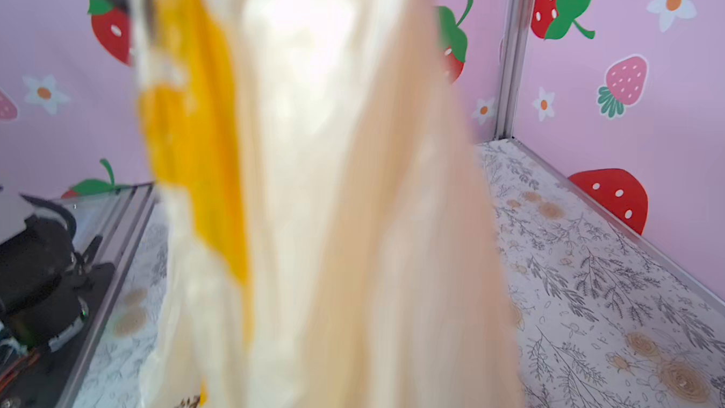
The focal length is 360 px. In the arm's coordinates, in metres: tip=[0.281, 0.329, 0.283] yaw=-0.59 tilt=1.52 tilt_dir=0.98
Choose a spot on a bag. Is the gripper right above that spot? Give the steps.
Bag: pixel (330, 384)
Spot straight below the gripper: below the picture
Gap right in the picture ≈ -0.006 m
Gap up in the picture ≈ -0.027 m, ignoring height (the point only appears above the landing spot because of the viewpoint)
Picture right, in the arm's axes = (cos(yaw), sin(yaw)) = (cos(-0.59), sin(-0.59)) = (0.831, -0.556)
Picture up, in the arm's axes = (-sin(yaw), cos(yaw)) = (0.556, 0.831)
Move = gap right × picture right + gap up × picture up = -0.006 × (0.831, -0.556) + (-0.027) × (0.556, 0.831) = (-0.020, -0.019) m
Target = tip + move = (0.281, 0.329) + (-0.020, -0.019) = (0.261, 0.310) m
Distance to move = √((-0.020)² + (-0.019)²) = 0.028 m
Lined up (within 0.02 m)? 0.028 ≥ 0.02, so no
